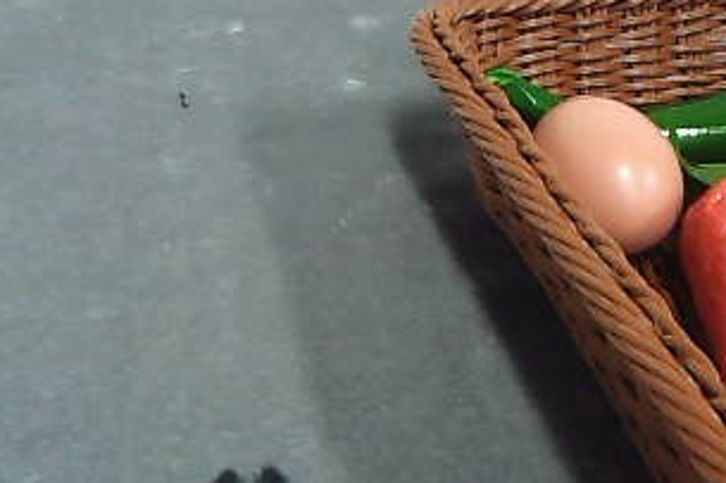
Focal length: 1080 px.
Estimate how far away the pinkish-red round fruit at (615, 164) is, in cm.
34.3
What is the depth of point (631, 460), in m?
0.29
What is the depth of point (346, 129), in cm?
45.4
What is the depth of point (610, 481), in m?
0.29
